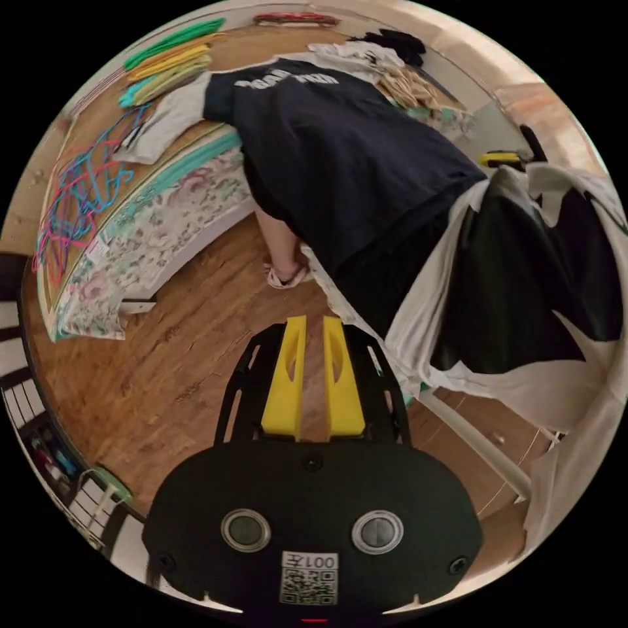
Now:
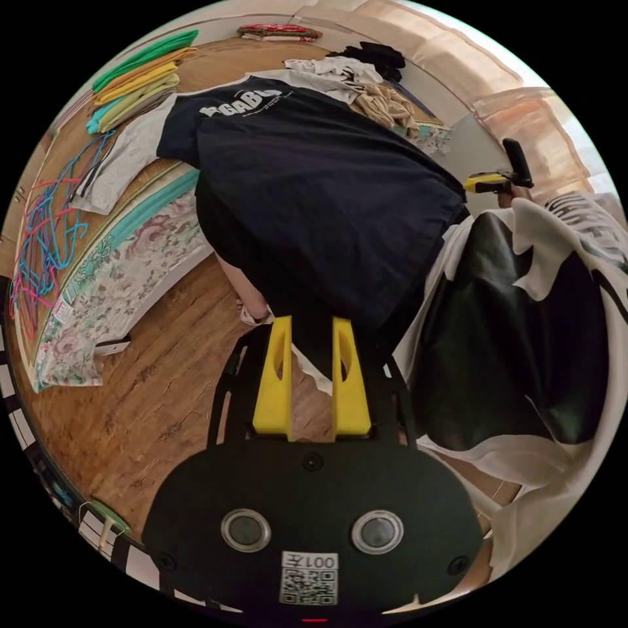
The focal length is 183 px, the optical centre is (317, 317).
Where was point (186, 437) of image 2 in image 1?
[203, 399]
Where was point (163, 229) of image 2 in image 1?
[205, 182]
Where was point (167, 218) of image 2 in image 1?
[209, 171]
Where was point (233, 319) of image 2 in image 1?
[259, 282]
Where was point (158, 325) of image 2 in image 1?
[185, 287]
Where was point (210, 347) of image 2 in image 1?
[235, 309]
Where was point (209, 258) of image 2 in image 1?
[240, 223]
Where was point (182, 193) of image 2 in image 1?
[225, 150]
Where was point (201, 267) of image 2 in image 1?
[232, 232]
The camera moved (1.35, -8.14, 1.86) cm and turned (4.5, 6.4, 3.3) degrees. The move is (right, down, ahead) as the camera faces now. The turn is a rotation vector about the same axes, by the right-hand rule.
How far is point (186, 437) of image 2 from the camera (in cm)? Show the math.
Same point in image 1: (203, 399)
Lens distortion: too large to triangulate
Depth by eye ≈ 62.6 cm
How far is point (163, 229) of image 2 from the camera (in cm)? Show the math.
Same point in image 1: (205, 182)
Lens distortion: too large to triangulate
Depth by eye ≈ 26.5 cm
